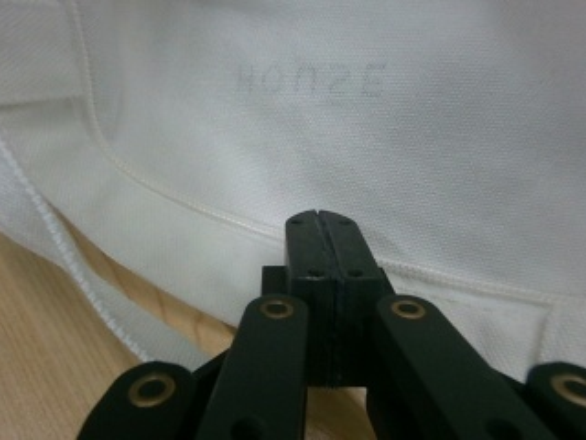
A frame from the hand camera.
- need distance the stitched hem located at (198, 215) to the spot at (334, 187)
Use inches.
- Estimated: 1.9 inches.
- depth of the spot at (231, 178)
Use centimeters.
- That's 13.4 centimeters.
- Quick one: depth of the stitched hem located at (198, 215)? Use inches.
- Estimated at 5.3 inches.
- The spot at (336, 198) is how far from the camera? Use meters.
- Close to 0.121 meters.
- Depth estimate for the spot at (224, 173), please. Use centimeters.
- Looks like 13.6 centimeters.
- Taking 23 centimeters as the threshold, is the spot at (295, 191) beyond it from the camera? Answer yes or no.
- no
